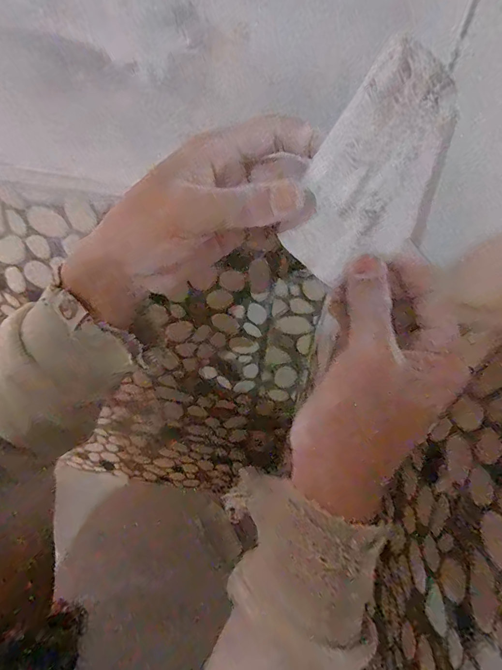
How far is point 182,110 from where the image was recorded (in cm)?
28.4

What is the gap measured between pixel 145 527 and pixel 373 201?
322 millimetres

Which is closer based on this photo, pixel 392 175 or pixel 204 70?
pixel 392 175

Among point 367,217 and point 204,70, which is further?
point 204,70

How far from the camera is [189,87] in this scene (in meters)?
0.272

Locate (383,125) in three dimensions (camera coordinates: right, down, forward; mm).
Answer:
(55, -87, 154)

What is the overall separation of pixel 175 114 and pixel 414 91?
201mm

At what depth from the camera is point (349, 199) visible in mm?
173

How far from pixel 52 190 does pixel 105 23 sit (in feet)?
0.444

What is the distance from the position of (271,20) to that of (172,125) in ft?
0.326

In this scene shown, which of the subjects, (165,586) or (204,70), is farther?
(165,586)

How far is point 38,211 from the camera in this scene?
333 mm

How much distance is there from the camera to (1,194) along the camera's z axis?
327 mm

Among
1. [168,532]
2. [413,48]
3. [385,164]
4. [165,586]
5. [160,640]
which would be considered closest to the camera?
[413,48]

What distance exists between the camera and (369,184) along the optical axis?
0.166 metres

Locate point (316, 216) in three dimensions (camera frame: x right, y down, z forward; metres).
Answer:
(0.032, -0.059, 0.185)

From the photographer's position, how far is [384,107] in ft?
0.495

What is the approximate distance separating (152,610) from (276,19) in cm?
43.6

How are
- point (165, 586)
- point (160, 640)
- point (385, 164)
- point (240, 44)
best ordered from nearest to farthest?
point (385, 164)
point (240, 44)
point (160, 640)
point (165, 586)

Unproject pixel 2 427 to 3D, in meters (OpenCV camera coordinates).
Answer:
(-0.189, 0.070, 0.281)

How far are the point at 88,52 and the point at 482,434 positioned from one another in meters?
0.369

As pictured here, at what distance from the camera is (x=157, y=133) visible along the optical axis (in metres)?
0.295

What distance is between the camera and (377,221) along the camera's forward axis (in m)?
0.173
